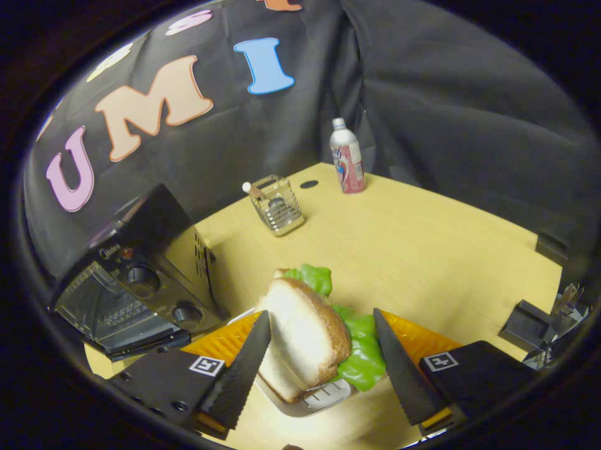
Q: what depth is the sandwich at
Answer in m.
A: 0.103 m
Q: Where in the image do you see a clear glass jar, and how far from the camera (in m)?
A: No clear glass jar visible
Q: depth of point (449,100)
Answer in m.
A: 0.403 m
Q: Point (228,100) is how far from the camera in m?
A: 0.486 m
